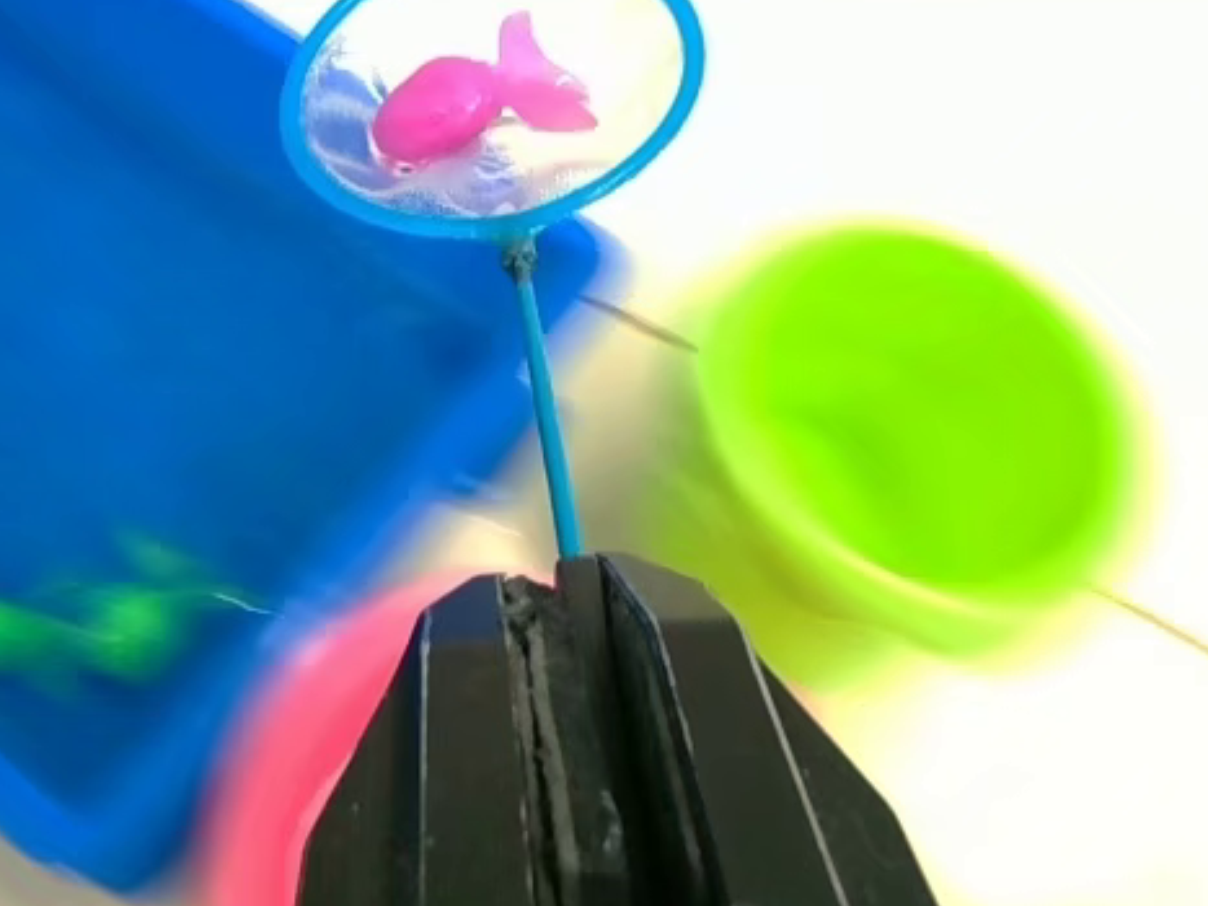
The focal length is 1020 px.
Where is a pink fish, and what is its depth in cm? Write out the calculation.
Position in the image: (448, 99)
Edge pixels: (379, 109), (559, 69)
Size in pixels = sqrt((559 - 379)^2 + (109 - 69)^2) = 184 px
Real size: about 3.2 cm
Depth = focal length * real size / size in pixels = 1020 * 3.2 / 184 = 17.7 cm
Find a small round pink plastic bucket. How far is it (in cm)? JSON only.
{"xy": [303, 723], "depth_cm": 21.0}
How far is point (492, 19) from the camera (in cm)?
17.4
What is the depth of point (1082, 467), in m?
0.243
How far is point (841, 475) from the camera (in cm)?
28.4
